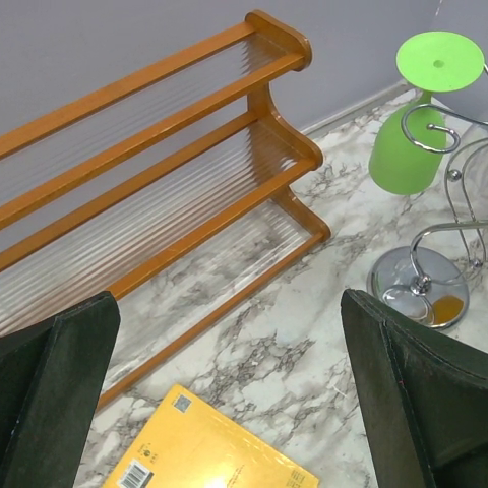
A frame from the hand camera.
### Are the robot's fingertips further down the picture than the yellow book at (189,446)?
nope

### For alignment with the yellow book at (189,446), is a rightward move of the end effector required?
nope

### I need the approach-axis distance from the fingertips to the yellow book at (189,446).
1.8 in

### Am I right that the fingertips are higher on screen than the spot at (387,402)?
yep

